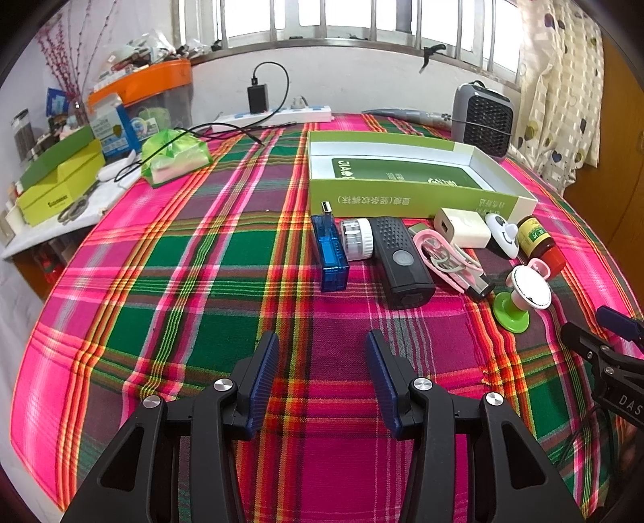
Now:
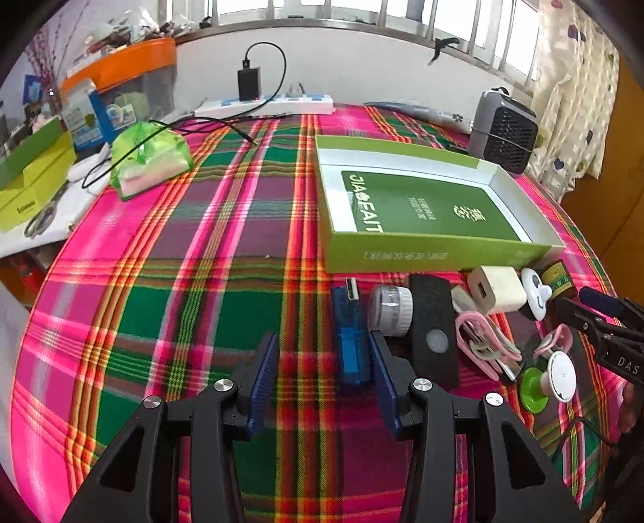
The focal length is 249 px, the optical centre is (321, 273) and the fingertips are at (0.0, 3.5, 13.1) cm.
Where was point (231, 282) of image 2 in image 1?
[239, 227]
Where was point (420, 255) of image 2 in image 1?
[385, 199]
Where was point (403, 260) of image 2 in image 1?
[370, 204]
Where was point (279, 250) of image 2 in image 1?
[276, 207]
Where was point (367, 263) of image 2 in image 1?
[341, 207]
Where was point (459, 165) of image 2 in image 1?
[437, 148]
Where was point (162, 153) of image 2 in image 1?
[187, 150]
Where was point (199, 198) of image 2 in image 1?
[217, 182]
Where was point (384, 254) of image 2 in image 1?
[354, 198]
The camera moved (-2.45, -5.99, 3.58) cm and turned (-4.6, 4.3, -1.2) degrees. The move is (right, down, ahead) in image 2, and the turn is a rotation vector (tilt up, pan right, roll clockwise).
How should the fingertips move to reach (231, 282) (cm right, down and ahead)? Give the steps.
Match in image 1: (239, 227)
Lens distortion: small
Without the rotation = (239, 227) rotated by (4.6, -4.3, 1.2) degrees = (217, 202)
Shift in y = 202 − 282 = -80 px
Pixels from centre = 202 − 273 = -71 px
Depth = (focal length × move down − pixels from centre × move ahead) ÷ shift = (249 × (-5.99) − (-71) × 3.58) ÷ (-80) = (-1491.51 − (-254.18)) ÷ (-80) = -1237.33 ÷ (-80) = 15.5 cm
Right of the camera ≈ -5.8 cm
Down from the camera ≈ 0.6 cm
From the fingertips = (right, down, depth) − fingertips = (-5.8, 0.6, 15.5) − (0.0, 3.5, 13.1) = (-5.8, -2.9, 2.4) cm
Would closing now pinch that exact spot? no
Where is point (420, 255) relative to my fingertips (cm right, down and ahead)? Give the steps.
Match in image 1: (385, 199)
Lens distortion: small
Without the rotation = (385, 199) rotated by (4.6, -4.3, 1.2) degrees = (369, 179)
Shift in y = 179 − 255 = -76 px
Pixels from centre = 179 − 273 = -94 px
Depth = (focal length × move down − pixels from centre × move ahead) ÷ shift = (249 × (-5.99) − (-94) × 3.58) ÷ (-76) = (-1491.51 − (-336.52)) ÷ (-76) = -1154.99 ÷ (-76) = 15.2 cm
Right of the camera ≈ 6.4 cm
Down from the camera ≈ -1.2 cm
From the fingertips = (right, down, depth) − fingertips = (6.4, -1.2, 15.2) − (0.0, 3.5, 13.1) = (6.4, -4.7, 2.1) cm
Would closing now pinch that exact spot? no
